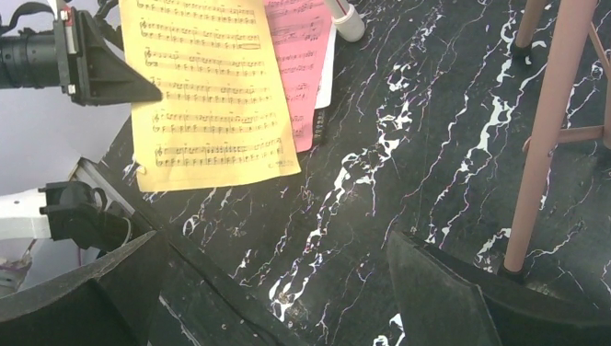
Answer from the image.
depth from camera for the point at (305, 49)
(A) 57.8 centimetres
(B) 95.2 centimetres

A

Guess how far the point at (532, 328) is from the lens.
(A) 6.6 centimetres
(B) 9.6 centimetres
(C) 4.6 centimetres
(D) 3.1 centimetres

A

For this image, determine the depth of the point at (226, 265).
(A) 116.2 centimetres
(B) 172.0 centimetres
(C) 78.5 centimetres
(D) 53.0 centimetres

D

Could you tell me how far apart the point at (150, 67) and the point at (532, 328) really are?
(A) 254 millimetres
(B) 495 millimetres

B

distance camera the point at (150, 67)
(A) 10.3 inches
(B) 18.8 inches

B

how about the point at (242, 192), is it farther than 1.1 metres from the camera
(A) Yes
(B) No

B

